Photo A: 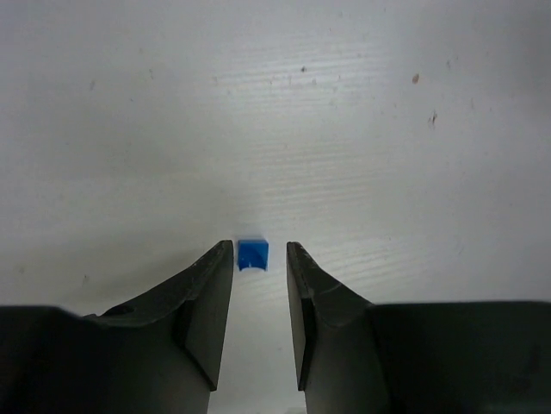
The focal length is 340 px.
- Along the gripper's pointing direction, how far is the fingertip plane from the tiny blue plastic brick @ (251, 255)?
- 1.8 cm
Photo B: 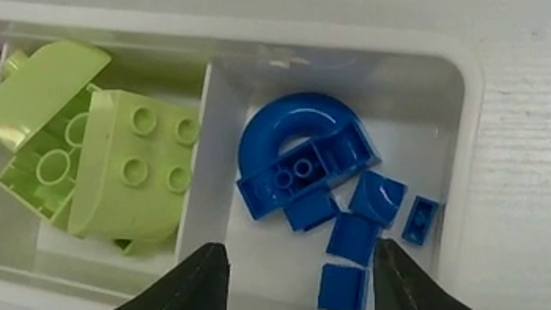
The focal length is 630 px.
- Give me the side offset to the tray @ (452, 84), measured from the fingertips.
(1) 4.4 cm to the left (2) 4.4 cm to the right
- 2
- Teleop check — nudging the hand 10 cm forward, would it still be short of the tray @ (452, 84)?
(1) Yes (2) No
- 2
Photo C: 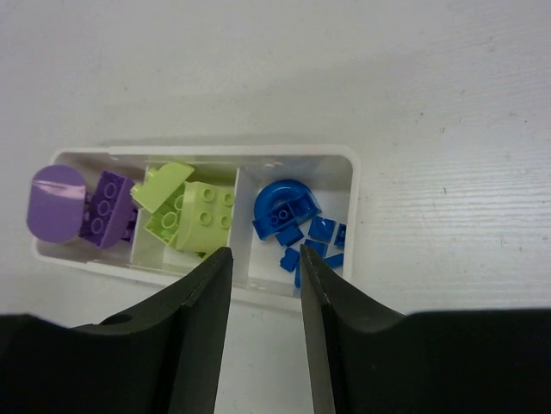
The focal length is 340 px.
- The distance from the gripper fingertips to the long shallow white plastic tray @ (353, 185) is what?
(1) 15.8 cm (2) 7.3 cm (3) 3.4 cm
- 2
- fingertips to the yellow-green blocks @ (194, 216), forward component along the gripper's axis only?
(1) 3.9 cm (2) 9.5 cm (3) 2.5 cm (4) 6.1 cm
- 4
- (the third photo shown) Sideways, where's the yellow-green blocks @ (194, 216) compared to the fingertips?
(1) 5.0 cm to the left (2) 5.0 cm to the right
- 1
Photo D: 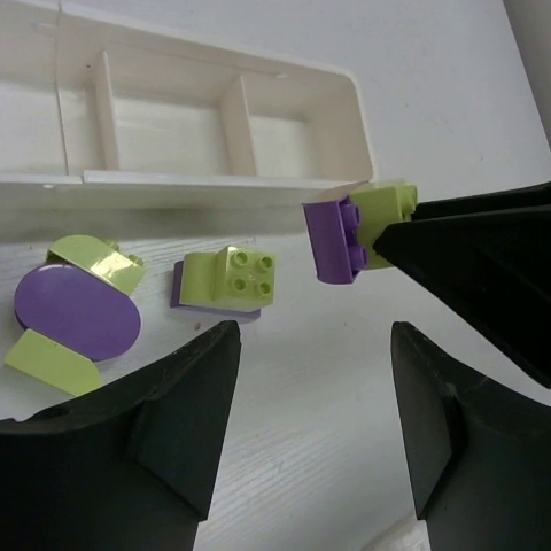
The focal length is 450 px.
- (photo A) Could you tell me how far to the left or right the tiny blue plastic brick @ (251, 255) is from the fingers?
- 0.8 cm to the left
